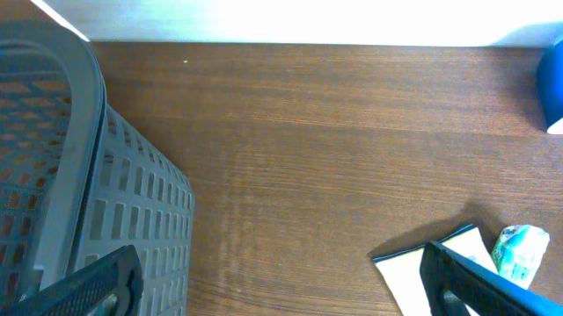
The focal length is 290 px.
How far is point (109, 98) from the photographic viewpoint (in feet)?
1.655

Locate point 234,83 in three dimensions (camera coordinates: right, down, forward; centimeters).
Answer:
(-8.3, -12.8, 48.7)

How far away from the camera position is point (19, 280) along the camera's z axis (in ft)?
1.270

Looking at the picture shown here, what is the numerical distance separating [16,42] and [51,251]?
155 millimetres

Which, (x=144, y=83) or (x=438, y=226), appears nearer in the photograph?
(x=438, y=226)

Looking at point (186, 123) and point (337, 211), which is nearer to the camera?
point (337, 211)

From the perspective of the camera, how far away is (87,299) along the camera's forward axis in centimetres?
7.2

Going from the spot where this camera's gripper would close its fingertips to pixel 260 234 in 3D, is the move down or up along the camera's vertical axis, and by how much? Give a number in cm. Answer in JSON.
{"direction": "down", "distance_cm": 7.7}

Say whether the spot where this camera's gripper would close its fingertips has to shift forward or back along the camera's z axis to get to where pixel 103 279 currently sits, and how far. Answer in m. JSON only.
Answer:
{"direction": "back", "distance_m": 0.018}

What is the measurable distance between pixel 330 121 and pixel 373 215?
15.6 cm

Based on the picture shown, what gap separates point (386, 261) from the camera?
1.245ft

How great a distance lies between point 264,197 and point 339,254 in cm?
13.5

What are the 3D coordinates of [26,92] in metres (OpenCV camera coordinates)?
(-0.269, -0.070, 0.297)

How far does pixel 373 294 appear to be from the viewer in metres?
0.377

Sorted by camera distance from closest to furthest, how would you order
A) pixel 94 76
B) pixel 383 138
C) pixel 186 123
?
pixel 94 76 → pixel 383 138 → pixel 186 123

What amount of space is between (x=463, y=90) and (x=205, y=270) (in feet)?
1.559

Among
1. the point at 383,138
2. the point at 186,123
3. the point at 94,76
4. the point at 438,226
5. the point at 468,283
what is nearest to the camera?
the point at 468,283

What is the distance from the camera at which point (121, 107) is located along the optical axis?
49.7 centimetres

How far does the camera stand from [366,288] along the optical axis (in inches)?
14.96

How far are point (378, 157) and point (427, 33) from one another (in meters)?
0.213

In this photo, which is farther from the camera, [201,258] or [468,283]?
[201,258]

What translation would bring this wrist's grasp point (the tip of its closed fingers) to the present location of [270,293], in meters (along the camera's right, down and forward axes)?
(-0.016, 0.152, 0.295)

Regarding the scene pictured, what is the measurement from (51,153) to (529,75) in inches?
28.46

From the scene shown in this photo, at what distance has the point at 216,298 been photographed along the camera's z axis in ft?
1.299

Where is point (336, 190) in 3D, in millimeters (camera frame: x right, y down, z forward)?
(79, 46, 420)

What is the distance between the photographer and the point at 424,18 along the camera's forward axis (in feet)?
1.365

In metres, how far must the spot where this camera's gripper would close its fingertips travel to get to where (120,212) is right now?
0.181
